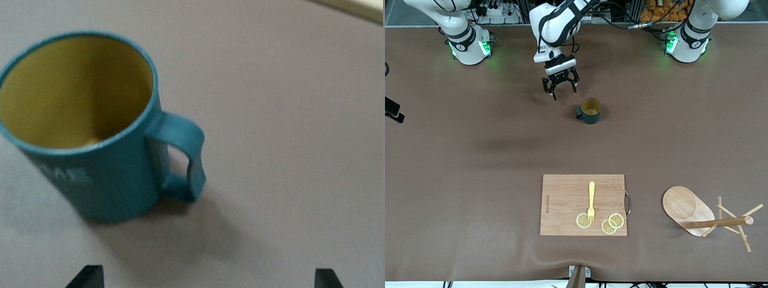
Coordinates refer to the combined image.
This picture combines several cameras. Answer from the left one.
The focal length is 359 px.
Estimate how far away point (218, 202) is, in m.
0.255
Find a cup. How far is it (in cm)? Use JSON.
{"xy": [92, 125], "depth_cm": 26.5}
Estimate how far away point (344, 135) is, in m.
0.290
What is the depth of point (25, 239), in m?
0.234
